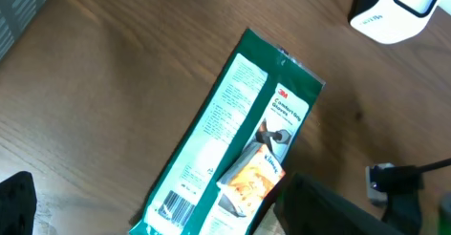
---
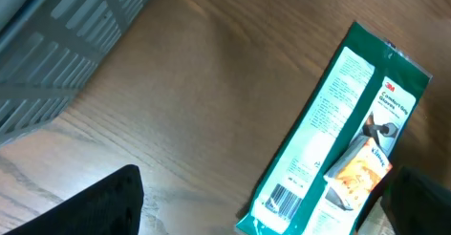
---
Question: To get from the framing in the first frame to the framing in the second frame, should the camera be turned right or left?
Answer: Left

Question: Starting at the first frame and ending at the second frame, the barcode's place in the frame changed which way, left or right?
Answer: Right

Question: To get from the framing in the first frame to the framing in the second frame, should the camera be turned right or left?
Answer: Left

